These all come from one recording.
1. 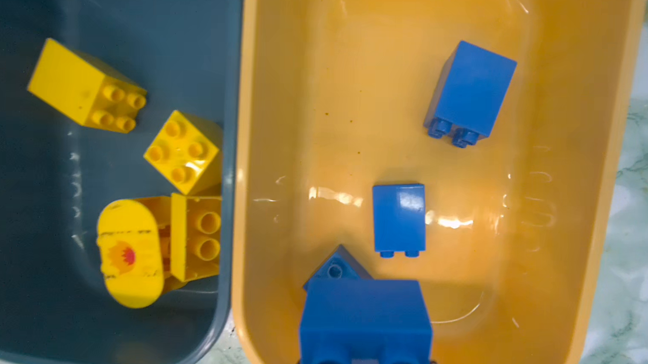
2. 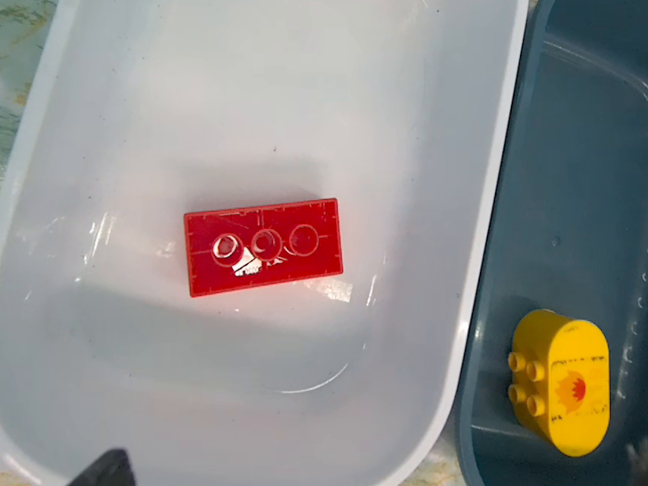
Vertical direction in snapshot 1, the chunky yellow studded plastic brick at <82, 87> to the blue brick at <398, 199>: down.
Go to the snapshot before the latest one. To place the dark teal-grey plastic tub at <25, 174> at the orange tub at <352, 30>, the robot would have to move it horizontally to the right in the image.
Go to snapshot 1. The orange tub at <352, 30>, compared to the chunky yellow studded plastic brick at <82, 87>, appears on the right side in the image.
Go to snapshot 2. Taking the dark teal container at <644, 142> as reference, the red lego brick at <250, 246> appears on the left side in the photo.
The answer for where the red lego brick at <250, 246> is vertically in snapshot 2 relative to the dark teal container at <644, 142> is down.
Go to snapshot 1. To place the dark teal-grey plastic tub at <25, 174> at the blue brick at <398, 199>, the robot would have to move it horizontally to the right in the image.
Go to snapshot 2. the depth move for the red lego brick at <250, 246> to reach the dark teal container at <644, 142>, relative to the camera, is farther
